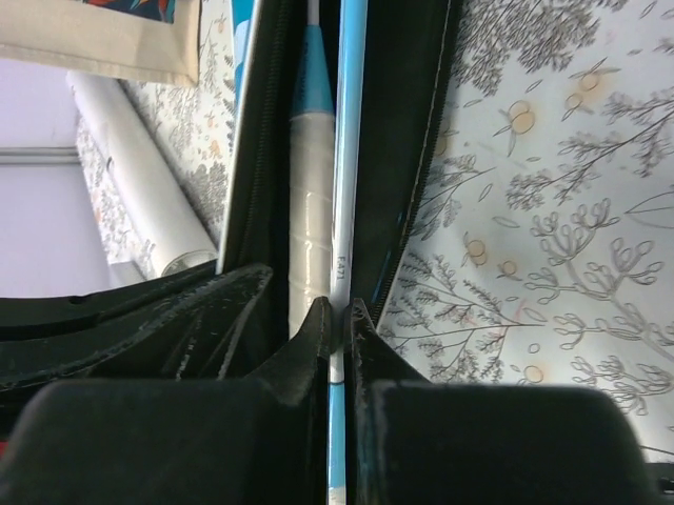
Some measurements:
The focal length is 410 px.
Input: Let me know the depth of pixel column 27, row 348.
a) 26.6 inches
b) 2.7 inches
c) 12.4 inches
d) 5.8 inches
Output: d
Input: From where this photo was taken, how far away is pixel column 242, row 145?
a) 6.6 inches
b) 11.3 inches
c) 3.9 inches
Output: a
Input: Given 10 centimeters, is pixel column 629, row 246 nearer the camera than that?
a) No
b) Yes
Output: a
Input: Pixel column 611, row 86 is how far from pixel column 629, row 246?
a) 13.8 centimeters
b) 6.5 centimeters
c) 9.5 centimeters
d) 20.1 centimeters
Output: b
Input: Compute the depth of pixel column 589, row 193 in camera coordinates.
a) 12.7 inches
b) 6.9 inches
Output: b
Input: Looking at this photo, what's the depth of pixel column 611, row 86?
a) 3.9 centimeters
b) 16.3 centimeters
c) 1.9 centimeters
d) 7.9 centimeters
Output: b
